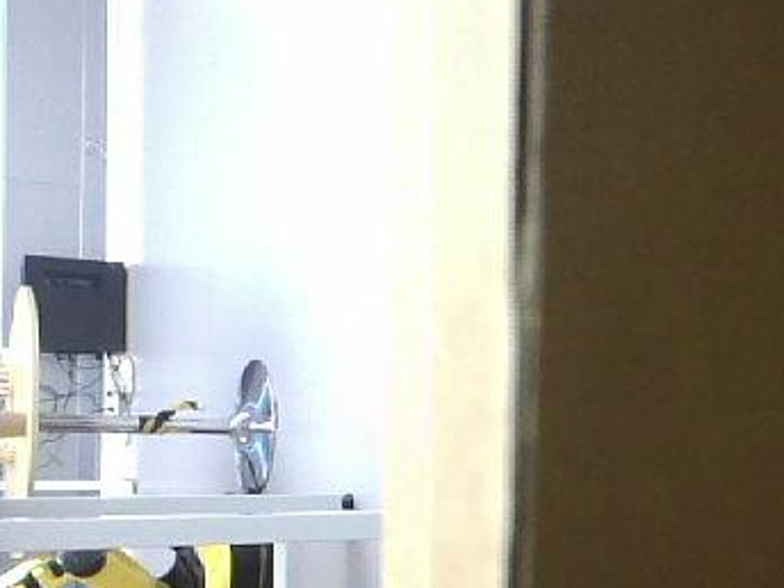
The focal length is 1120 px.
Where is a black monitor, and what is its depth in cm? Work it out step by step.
Position in the image: (80, 292)
Opposite edges: (72, 351), (75, 259)
Size in pixels = √((75 − 72)² + (351 − 259)²) = 92 px
True size ≈ 43.0 cm
Depth = focal length × true size ÷ size in pixels = 1120 × 43.0 ÷ 92 = 523.5 cm
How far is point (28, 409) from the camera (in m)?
3.44
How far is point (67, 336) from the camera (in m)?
5.33
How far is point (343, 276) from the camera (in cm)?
316.8
